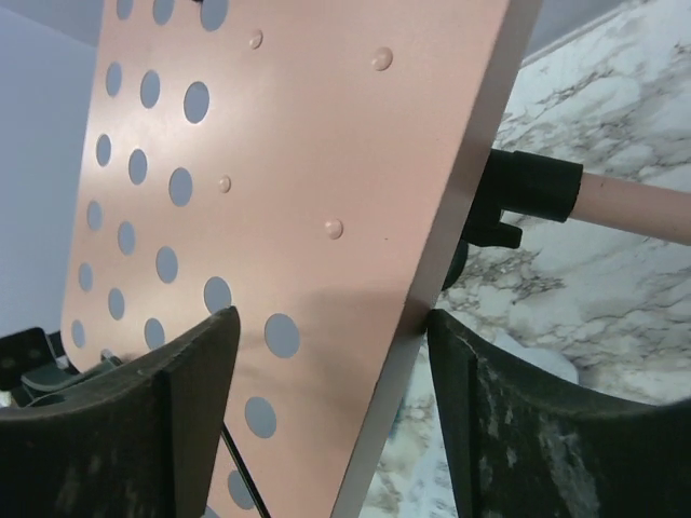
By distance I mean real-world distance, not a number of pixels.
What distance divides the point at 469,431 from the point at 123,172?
24.2cm

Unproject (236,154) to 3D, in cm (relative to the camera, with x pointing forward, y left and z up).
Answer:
(18.5, 4.9, 4.7)

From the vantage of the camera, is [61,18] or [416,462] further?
[61,18]

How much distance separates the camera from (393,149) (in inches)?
5.25

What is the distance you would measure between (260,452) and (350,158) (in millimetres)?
124

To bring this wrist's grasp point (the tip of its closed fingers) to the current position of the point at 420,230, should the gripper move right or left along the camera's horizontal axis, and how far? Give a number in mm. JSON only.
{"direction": "right", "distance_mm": 27}

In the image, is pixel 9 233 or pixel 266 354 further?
pixel 9 233

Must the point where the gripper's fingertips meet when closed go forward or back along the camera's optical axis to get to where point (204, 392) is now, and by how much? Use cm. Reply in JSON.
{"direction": "back", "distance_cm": 3.9}

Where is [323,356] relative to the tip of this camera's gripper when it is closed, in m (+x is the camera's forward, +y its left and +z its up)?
(0.002, 0.003, -0.014)

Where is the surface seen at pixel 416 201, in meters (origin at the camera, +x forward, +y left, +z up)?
(0.128, -0.020, 0.018)

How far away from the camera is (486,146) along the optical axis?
13.3cm

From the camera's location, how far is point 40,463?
54 millimetres

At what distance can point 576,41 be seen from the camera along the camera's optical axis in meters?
0.534

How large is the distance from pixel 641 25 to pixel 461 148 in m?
0.500

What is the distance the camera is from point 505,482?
0.073 meters

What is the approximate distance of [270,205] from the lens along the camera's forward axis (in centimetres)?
17.1

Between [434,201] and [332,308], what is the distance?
52mm

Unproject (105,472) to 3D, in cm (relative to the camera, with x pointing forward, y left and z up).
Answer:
(6.6, 3.9, -3.3)

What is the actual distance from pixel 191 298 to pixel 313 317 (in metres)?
0.084

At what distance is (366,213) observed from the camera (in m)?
0.140

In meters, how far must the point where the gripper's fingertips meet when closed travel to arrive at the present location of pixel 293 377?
0.031

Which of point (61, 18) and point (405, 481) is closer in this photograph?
point (405, 481)

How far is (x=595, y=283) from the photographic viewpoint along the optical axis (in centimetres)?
42.7

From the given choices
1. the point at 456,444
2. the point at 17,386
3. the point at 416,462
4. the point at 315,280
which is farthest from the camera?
the point at 416,462

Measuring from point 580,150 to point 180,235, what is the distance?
46.0cm

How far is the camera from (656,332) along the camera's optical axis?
36.6cm

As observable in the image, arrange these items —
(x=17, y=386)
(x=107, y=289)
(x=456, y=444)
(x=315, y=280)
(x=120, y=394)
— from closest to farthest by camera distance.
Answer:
(x=120, y=394) → (x=456, y=444) → (x=315, y=280) → (x=107, y=289) → (x=17, y=386)
